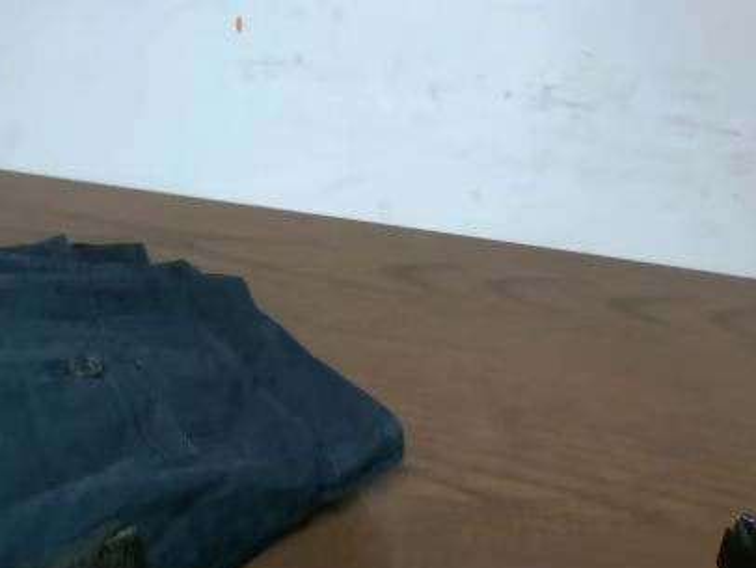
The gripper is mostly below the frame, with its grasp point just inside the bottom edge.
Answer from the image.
How far should I advance the hand so its fingertips are level with the fabric at (177,438) in millimeters? Answer in JSON.

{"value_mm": 134}

By how much, and which way, is the fabric at (177,438) off to the side of the gripper in millimeters? Answer in JSON. Positive means right.

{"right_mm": -106}

